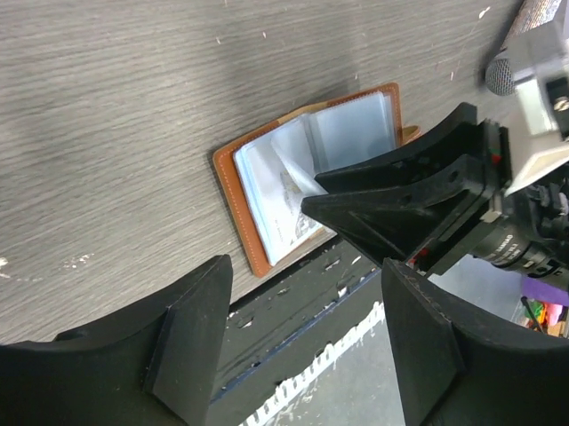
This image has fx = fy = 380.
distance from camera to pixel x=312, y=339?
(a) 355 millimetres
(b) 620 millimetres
(a) 355 millimetres
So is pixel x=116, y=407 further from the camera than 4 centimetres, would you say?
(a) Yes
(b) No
(a) Yes
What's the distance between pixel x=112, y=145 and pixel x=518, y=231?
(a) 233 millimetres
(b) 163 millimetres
(a) 233 millimetres
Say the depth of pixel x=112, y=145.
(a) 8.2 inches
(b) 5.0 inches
(a) 8.2 inches
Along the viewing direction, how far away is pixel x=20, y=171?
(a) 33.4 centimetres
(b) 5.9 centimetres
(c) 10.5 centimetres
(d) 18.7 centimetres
(d) 18.7 centimetres
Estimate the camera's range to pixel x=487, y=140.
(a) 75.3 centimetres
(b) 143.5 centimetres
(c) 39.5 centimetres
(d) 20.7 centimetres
(d) 20.7 centimetres
